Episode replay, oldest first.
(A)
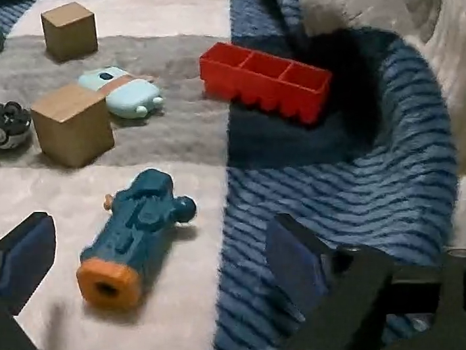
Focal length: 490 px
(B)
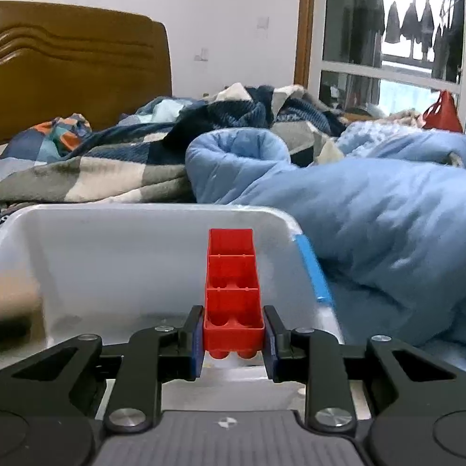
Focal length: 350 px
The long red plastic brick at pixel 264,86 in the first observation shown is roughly 3 cm across.
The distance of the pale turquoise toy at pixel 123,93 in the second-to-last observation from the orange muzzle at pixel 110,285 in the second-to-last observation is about 13 cm.
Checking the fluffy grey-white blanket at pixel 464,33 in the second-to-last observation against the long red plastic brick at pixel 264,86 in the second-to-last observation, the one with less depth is the fluffy grey-white blanket.
